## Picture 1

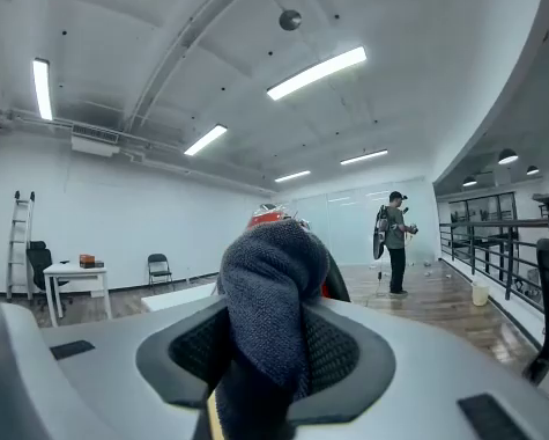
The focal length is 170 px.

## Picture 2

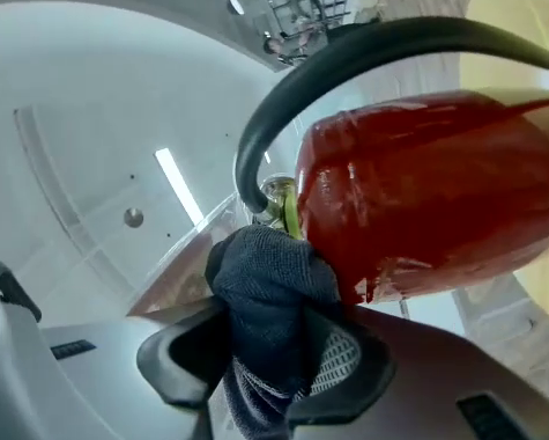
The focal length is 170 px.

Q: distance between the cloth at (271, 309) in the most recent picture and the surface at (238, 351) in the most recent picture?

Close to 0.04 m.

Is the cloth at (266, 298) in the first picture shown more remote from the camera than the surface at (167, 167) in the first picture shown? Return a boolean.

false

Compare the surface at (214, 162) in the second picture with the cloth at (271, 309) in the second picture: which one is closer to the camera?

Should be the cloth at (271, 309) in the second picture.

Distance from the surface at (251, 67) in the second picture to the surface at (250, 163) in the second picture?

That's roughly 4.78 m.

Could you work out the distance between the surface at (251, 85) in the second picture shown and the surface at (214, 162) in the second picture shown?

Around 2.86 m.

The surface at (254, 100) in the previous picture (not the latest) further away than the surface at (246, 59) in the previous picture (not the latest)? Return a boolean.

true

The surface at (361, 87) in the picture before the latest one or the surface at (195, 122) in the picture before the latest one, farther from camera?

The surface at (195, 122) in the picture before the latest one sits farther back.

